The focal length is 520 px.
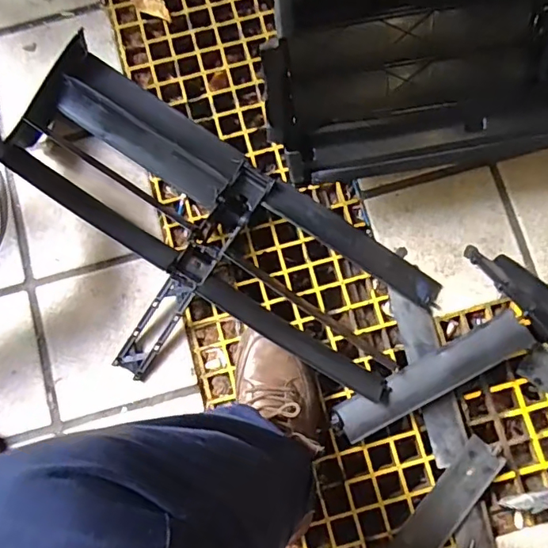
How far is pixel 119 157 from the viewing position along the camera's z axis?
80.5 cm

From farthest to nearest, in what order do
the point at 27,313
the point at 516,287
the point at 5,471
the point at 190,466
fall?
the point at 27,313
the point at 516,287
the point at 190,466
the point at 5,471

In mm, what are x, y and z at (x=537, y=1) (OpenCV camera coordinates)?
(363, -376, 718)

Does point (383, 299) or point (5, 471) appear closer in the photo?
point (5, 471)

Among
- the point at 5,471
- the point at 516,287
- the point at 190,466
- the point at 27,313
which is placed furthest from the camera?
the point at 27,313

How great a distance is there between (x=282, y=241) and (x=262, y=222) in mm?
44

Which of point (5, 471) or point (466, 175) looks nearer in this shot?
point (5, 471)

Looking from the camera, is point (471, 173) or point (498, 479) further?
point (471, 173)

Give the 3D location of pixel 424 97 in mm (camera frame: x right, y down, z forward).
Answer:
(224, -264, 780)

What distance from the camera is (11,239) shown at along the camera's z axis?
799 millimetres

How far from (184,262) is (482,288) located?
0.434m

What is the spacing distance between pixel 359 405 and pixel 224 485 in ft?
1.341

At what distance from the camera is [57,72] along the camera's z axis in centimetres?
75.1

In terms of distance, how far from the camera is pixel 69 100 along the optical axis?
757 millimetres

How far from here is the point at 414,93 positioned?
77.4 cm

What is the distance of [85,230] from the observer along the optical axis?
0.791 m

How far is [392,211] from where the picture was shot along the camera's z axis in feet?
2.589

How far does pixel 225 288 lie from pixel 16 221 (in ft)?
1.136

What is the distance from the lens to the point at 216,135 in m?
0.795

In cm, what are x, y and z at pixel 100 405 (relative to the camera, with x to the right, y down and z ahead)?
(-24.6, 18.6, 74.4)

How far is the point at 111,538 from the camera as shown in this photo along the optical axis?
8.90 inches

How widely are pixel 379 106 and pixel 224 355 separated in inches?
17.03
